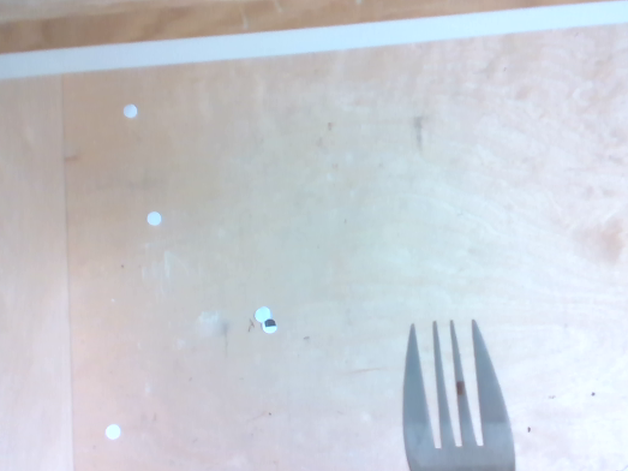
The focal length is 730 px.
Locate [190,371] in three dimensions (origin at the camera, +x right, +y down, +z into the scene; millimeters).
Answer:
(-69, 76, 407)

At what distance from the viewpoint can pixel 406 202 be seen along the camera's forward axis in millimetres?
414

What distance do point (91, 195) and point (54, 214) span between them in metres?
0.026

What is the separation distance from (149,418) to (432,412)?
6.15 inches

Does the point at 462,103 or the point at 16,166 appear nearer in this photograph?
the point at 16,166

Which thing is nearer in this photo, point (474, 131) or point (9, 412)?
point (9, 412)

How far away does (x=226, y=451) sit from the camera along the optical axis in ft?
1.313

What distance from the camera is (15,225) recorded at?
0.353m

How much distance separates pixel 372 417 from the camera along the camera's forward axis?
0.399 metres

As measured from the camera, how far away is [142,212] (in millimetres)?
420

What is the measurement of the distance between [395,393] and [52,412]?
181mm

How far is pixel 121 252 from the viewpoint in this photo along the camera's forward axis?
417mm

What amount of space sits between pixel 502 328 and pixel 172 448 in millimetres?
194

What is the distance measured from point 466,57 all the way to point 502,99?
3.2 centimetres

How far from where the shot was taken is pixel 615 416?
393 mm

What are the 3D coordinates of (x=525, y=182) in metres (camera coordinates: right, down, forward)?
(0.120, -0.030, 0.412)

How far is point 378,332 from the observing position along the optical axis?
15.95 inches

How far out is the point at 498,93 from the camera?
419 mm

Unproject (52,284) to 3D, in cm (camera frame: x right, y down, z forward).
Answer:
(-14.0, 2.6, 39.4)

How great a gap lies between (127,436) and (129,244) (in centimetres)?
10.7
